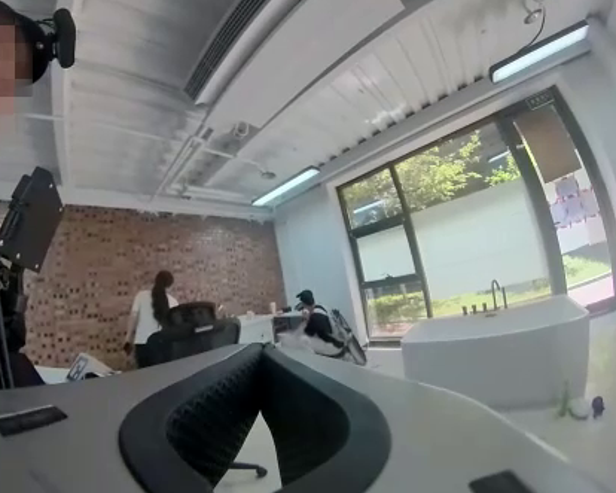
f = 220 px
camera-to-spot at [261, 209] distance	7.09 m
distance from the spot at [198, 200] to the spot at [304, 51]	4.67 m
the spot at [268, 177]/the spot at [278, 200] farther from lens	The spot at [278, 200]
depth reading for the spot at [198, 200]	5.42 m
